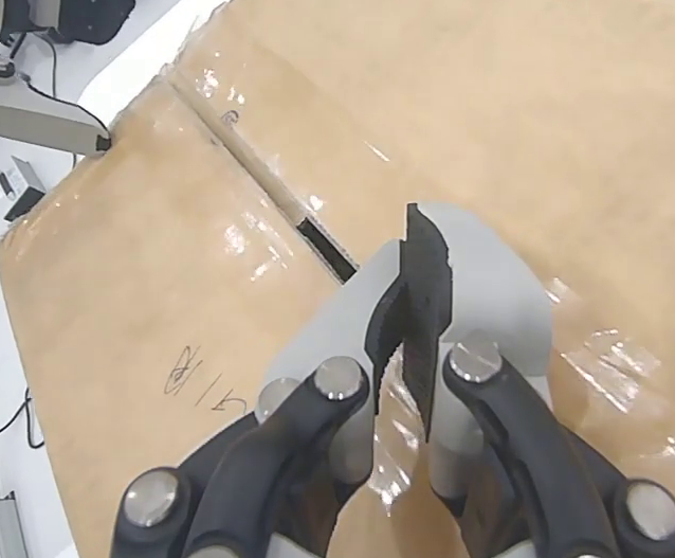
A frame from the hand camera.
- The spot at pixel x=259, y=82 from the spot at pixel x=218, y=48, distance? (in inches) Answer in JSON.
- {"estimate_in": 1.4}
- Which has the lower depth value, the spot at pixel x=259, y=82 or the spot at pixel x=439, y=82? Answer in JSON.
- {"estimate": "spot at pixel x=439, y=82"}
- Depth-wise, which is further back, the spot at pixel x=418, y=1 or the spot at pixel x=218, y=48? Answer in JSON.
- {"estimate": "spot at pixel x=218, y=48"}
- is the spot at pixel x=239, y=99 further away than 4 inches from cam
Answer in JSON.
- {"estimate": true}
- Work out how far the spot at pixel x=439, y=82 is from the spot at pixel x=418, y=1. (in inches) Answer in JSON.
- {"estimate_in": 1.5}
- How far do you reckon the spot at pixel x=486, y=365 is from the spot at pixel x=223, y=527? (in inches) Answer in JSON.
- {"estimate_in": 1.7}
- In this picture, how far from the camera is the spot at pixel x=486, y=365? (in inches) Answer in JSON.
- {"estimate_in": 3.3}
